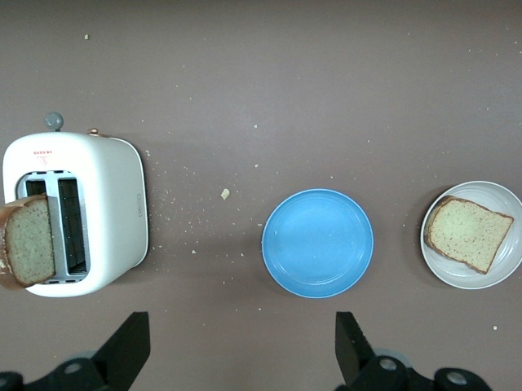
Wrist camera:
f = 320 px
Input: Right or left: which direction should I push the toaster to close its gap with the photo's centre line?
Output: right
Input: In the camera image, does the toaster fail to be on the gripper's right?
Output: yes
